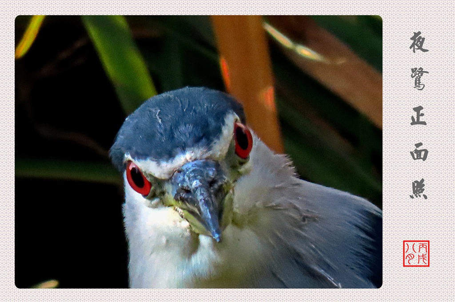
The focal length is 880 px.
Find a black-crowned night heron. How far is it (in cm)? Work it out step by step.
Location: (232, 205)
Endpoints: (112, 147), (380, 276)
Span in pixels = √((380 − 112)² + (276 − 147)²) = 297 px
Real span ≈ 13.0 cm
Depth = focal length × real span ÷ span in pixels = 880 × 13.0 ÷ 297 = 38.5 cm
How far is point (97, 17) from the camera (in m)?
0.441
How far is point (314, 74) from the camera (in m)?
0.475
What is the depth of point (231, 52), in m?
0.456
